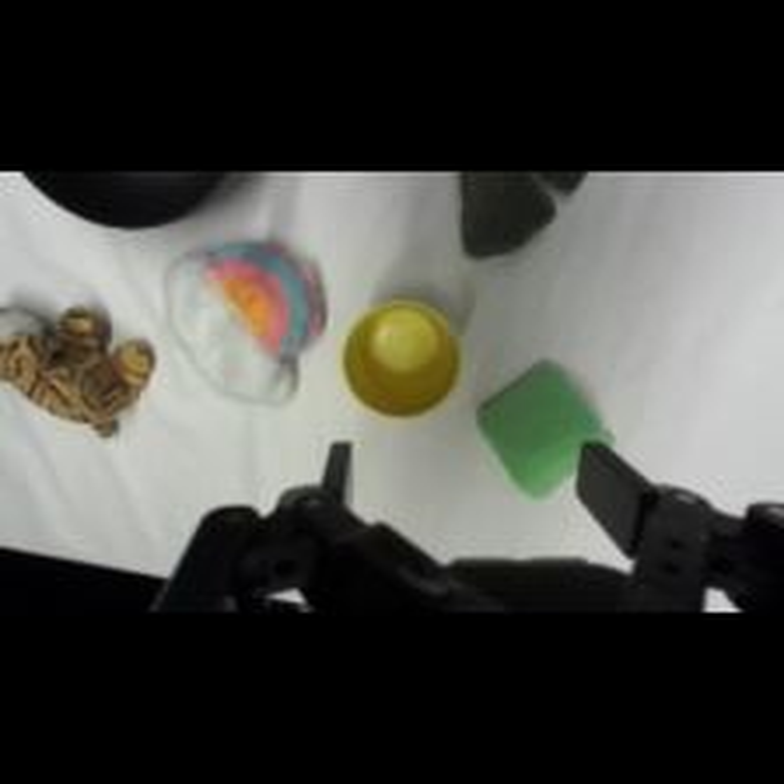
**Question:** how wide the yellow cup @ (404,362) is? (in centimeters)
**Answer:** The yellow cup @ (404,362): about 8.8 cm.

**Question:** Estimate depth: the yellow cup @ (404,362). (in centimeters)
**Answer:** About 34.8 cm.

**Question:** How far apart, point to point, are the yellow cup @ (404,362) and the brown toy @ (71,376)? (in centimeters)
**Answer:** The distance is about 24.5 cm.

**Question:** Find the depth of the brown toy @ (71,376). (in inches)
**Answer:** Looks like 12.0 in.

